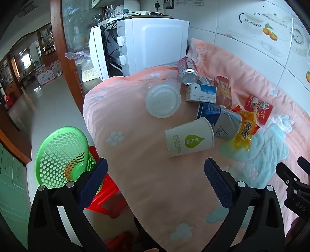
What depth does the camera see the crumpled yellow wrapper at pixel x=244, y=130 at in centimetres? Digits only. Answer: 23.5
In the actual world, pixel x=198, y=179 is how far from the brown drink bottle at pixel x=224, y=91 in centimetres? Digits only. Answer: 27.9
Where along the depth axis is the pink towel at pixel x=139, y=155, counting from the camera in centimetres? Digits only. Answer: 26.5
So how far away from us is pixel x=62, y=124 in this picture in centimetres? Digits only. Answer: 139.7
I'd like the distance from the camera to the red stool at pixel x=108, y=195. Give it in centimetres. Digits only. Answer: 54.4
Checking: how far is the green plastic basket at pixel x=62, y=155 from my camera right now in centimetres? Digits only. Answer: 43.9
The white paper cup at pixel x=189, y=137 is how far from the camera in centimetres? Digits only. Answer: 21.8
